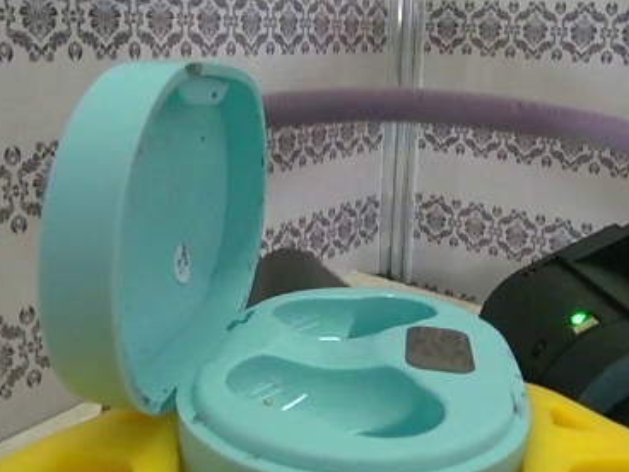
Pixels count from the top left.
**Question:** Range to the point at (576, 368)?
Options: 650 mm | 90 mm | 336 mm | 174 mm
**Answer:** 174 mm

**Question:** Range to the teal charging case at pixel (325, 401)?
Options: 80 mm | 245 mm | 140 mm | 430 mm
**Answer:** 80 mm

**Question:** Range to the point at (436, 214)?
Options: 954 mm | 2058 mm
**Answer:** 954 mm

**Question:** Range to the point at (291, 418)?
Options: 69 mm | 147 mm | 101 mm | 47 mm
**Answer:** 69 mm

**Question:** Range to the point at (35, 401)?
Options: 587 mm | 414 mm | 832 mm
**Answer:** 587 mm

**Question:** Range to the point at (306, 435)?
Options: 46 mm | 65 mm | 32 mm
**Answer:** 65 mm

